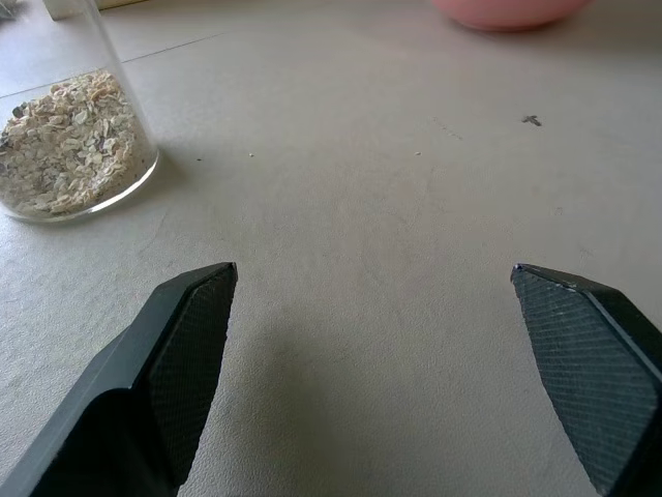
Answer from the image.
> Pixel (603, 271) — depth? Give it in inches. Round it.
5
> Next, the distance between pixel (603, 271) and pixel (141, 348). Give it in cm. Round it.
13
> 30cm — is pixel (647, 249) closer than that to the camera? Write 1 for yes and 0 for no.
1
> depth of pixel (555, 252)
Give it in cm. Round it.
13
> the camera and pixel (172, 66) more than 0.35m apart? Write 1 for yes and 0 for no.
0
